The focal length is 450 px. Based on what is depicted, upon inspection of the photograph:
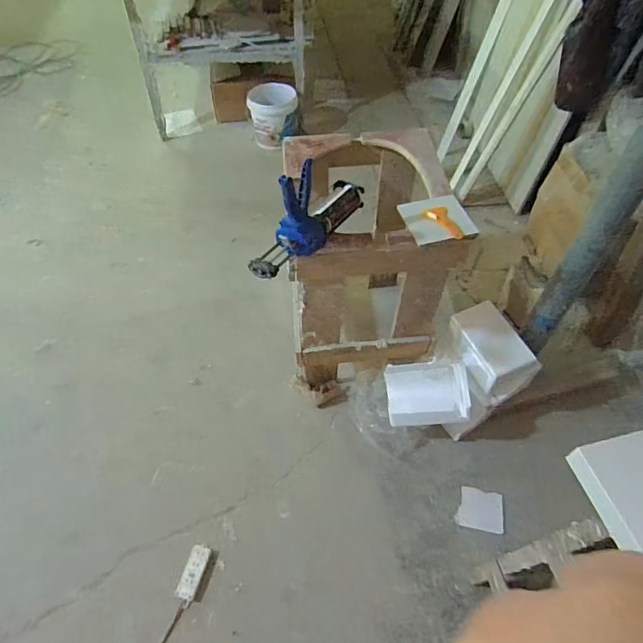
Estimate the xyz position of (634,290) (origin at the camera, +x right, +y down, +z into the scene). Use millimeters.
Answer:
(976, -98, 1404)

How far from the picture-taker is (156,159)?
237.4 cm

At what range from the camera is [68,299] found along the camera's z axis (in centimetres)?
183.1

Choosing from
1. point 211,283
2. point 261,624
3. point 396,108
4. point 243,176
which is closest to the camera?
point 261,624

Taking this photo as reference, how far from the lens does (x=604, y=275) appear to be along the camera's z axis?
143.8cm

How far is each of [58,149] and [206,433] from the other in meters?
1.851

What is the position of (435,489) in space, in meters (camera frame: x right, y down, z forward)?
(0.341, 0.503, 1.345)

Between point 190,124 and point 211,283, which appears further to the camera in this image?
point 190,124

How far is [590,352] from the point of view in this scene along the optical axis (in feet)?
4.997

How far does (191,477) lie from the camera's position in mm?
1390

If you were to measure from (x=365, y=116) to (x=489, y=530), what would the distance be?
2144 millimetres

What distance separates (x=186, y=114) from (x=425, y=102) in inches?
52.11

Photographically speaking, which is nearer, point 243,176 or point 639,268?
point 639,268

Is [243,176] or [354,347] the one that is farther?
[243,176]

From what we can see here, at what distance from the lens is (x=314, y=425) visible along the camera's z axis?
1.478 m

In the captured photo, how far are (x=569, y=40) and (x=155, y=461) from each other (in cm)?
185.5

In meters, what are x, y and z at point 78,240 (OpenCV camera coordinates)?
(-1.087, -0.361, 2.016)

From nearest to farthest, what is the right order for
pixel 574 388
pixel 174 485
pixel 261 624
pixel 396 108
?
pixel 261 624, pixel 174 485, pixel 574 388, pixel 396 108

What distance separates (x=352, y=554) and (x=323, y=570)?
0.092 meters

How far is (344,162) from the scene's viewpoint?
4.413 ft

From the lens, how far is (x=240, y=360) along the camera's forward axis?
1.689m

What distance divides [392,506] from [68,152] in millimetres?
2340

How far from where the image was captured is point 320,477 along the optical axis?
1415 mm
